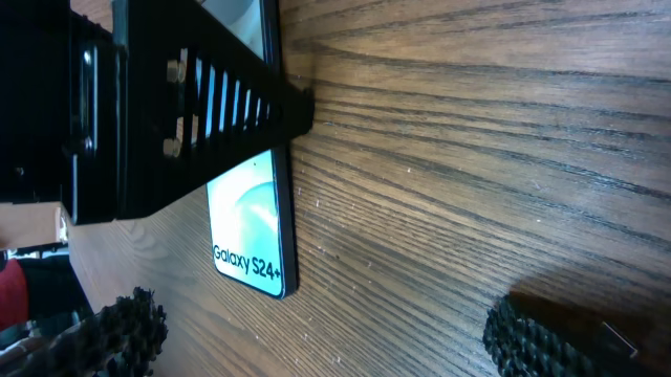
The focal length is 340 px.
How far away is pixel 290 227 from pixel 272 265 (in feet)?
0.071

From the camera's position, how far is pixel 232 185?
0.184 m

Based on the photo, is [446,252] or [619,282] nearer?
[619,282]

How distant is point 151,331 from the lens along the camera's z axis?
0.087 m

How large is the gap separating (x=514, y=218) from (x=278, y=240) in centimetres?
10.2

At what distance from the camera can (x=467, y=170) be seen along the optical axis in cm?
10.1

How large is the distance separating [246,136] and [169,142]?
30 millimetres

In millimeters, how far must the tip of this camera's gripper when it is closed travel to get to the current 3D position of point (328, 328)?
64

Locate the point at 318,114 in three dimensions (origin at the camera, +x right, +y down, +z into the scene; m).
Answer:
(-0.006, -0.030, 0.143)

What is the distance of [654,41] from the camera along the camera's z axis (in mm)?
71

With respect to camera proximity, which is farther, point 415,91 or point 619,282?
point 415,91

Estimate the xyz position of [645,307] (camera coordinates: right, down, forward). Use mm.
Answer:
(70, 27, 76)

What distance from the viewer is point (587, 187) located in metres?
0.081

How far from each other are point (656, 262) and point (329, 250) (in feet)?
0.338

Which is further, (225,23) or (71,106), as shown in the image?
(225,23)

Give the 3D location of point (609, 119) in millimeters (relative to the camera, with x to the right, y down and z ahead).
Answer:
(63, -15, 77)

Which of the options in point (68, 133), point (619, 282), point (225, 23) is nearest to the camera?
point (619, 282)

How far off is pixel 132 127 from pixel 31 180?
36mm

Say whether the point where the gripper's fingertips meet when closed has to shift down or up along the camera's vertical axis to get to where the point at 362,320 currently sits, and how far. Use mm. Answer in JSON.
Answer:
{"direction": "down", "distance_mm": 19}

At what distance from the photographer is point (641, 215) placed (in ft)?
0.245

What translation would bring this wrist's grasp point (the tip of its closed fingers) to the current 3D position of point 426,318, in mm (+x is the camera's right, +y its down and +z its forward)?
(32, 10, 21)

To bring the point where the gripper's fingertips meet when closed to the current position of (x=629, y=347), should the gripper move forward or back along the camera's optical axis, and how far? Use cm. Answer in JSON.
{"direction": "back", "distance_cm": 1.7}

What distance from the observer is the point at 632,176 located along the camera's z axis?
0.075 metres

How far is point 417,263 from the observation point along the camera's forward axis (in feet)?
0.382

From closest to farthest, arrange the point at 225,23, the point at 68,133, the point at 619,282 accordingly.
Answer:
the point at 619,282, the point at 68,133, the point at 225,23

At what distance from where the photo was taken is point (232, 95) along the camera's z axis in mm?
112

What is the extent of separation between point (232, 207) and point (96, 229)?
16.55 inches
